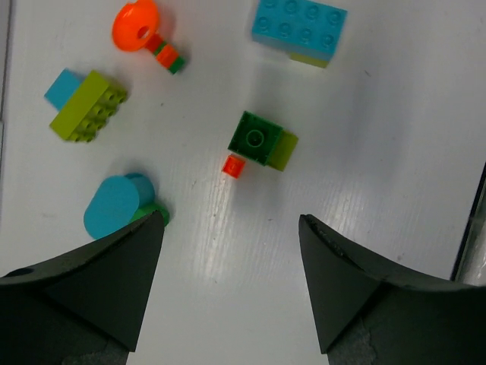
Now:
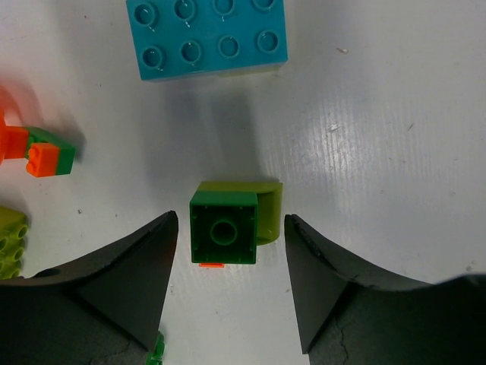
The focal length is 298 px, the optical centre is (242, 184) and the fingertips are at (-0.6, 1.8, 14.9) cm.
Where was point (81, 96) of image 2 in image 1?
[201, 36]
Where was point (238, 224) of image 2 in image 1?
[265, 136]
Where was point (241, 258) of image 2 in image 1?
[257, 159]
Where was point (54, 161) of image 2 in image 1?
[171, 61]
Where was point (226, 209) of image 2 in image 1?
[262, 124]
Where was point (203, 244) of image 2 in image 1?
[240, 140]
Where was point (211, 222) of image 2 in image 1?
[250, 128]
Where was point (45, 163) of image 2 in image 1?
[167, 58]
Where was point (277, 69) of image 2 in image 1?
[325, 66]
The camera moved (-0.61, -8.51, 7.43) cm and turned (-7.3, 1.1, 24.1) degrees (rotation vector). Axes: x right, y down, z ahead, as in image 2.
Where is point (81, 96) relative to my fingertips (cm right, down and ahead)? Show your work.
In image 1: (201, 36)
Lens distortion: small
Corrected for the turn = (201, 36) rotated by (7.3, -1.1, -24.1) degrees = (123, 20)
Parallax in y = 20 - 96 = -76 px
Pixels from centre = 20 - 184 = -164 px
Depth = (focal length * move down - pixels from centre * move ahead) / parallax = (298 * (-8.51) - (-164) * 7.43) / (-76) = (-2535.98 - (-1218.52)) / (-76) = -1317.46 / (-76) = 17.3 cm
Right of the camera = (x - centre x) * depth / focal length = (81 - 242) * 17.3 / 298 = -9.3 cm
Down from the camera = (y - centre y) * depth / focal length = (96 - 184) * 17.3 / 298 = -5.1 cm
From the fingertips = (right, down, depth) - fingertips = (-9.3, -5.1, 17.3) - (-0.6, 1.8, 14.9) = (-8.7, -6.9, 2.4) cm
Between the fingers? no
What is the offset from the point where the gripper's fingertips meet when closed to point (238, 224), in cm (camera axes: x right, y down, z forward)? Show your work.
In image 1: (265, 136)
Lens distortion: small
Corrected for the turn = (265, 136) rotated by (7.3, -1.1, -24.1) degrees = (230, 93)
Parallax in y = 93 - 224 = -131 px
Pixels from centre = 93 - 184 = -91 px
Depth = (focal length * move down - pixels from centre * move ahead) / parallax = (298 * (-8.51) - (-91) * 7.43) / (-131) = (-2535.98 - (-676.13)) / (-131) = -1859.85 / (-131) = 14.2 cm
Right of the camera = (x - centre x) * depth / focal length = (238 - 242) * 14.2 / 298 = -0.2 cm
Down from the camera = (y - centre y) * depth / focal length = (224 - 184) * 14.2 / 298 = 1.9 cm
From the fingertips = (right, down, depth) - fingertips = (-0.2, 1.9, 14.2) - (-0.6, 1.8, 14.9) = (0.4, 0.1, -0.7) cm
Between the fingers? yes
